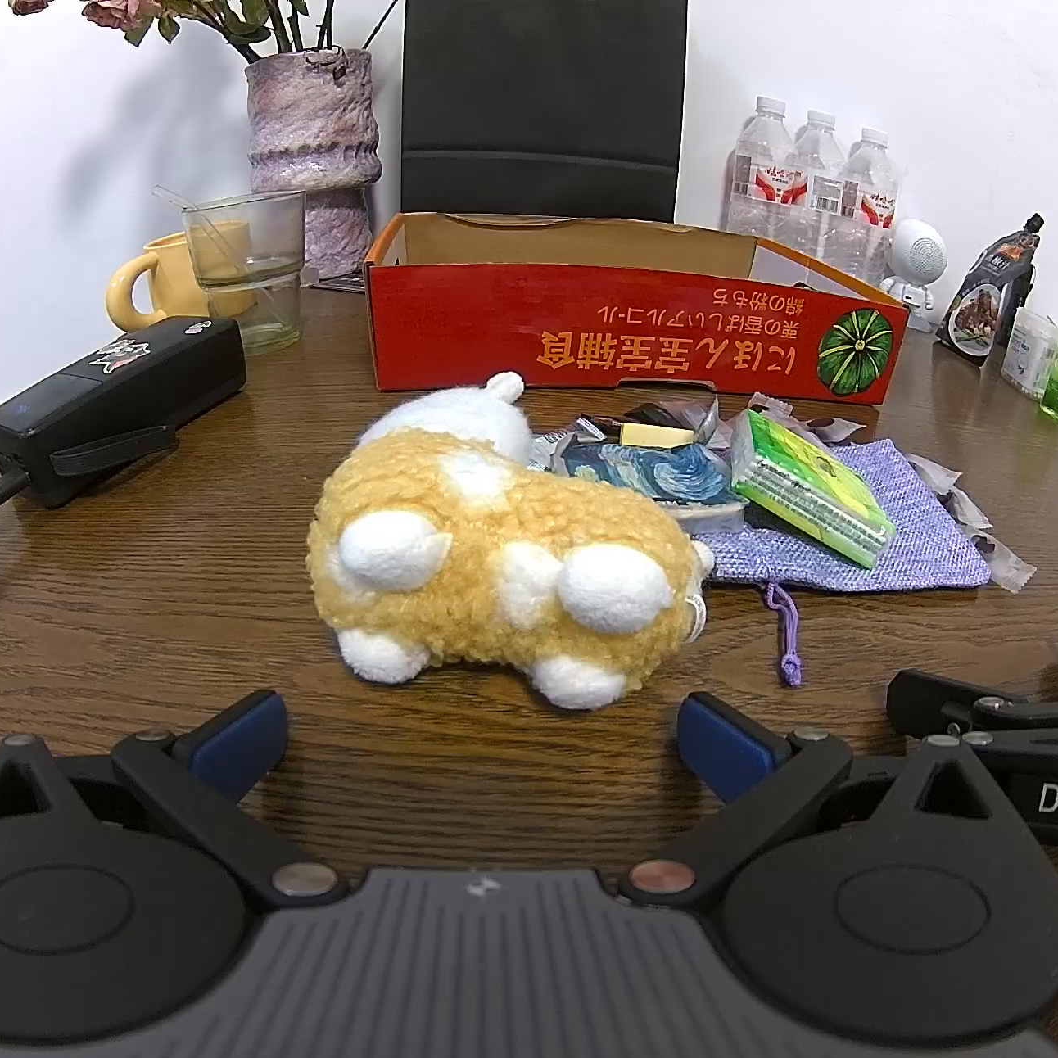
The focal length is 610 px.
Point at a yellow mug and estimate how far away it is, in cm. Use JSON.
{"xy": [173, 290], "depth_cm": 42.1}
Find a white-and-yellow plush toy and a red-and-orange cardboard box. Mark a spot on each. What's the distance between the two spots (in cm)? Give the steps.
White-and-yellow plush toy: pixel (441, 549), depth ≈ 13.7 cm
Red-and-orange cardboard box: pixel (469, 297), depth ≈ 26.9 cm
Difference across the image ≈ 11.8 cm
Depth difference = 26.9 - 13.7 = 13.2 cm
Total distance = sqrt(difference across the image^2 + depth difference^2) = sqrt(11.8^2 + 13.2^2) = 17.7 cm
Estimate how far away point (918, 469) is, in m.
0.248
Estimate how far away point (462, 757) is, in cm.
14.9
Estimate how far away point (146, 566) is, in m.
0.204
